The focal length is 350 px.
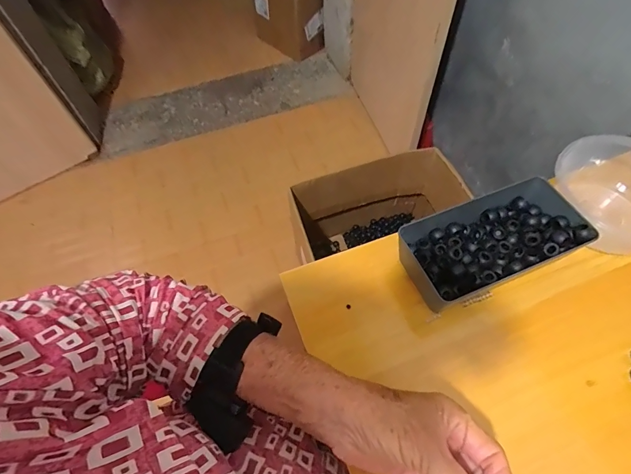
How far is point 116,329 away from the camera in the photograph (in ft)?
0.908

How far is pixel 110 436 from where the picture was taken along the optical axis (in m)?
0.220

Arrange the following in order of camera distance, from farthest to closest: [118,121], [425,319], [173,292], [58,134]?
[118,121] > [58,134] > [425,319] > [173,292]

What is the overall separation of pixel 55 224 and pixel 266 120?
71.7cm

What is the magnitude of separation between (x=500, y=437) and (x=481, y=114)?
82.5 centimetres

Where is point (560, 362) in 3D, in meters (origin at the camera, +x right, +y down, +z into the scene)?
(0.233, 0.119, 0.337)

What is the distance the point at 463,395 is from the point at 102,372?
0.299 m

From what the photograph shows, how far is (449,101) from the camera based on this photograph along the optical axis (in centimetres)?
102.3

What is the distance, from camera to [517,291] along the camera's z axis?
1.232 feet

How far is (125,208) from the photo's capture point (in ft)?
3.357

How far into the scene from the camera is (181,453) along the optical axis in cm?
22.7

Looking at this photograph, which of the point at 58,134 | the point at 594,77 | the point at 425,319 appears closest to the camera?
the point at 425,319

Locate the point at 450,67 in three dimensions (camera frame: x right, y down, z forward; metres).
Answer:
(0.366, -0.460, 0.966)

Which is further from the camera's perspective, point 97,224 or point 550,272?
point 97,224

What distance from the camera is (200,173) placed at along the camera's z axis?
1.100 meters

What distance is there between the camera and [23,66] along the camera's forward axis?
2.223 ft

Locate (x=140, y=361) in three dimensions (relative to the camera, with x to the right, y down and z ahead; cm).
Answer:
(-14.4, 10.2, 29.2)

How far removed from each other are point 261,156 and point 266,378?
0.988 m

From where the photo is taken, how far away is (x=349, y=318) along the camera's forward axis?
1.206ft

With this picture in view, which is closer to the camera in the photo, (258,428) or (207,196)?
(258,428)

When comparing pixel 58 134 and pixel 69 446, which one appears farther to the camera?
pixel 58 134

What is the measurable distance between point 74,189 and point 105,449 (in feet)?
3.248

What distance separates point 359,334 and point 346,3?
128.3cm
